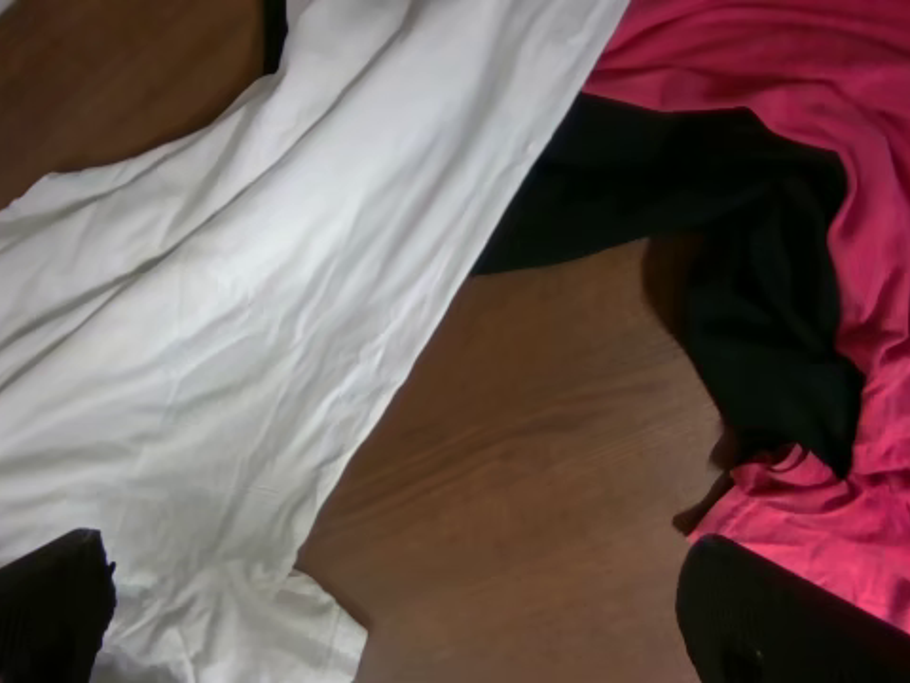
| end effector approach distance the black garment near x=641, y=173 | 25.7 centimeters |
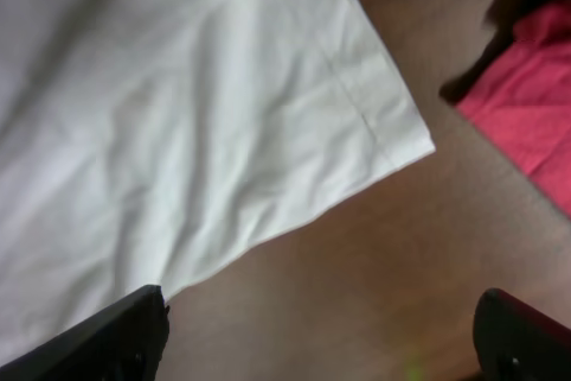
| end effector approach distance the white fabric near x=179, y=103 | 12.5 centimeters |
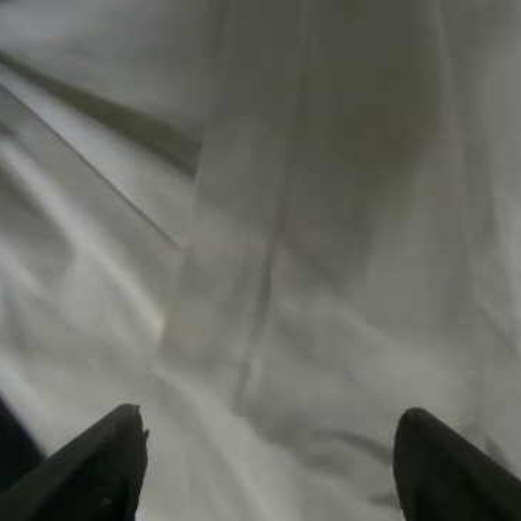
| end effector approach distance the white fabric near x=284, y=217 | 5.9 centimeters |
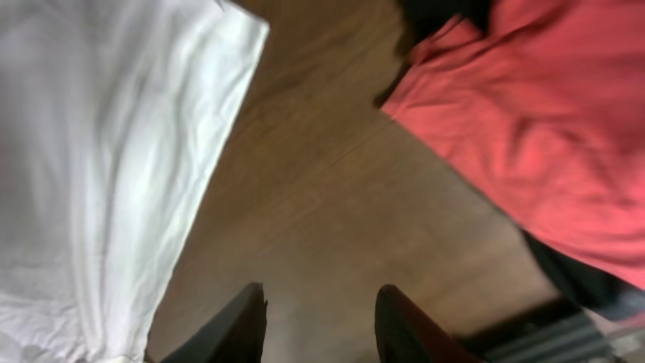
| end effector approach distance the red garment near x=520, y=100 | 15.8 centimeters |
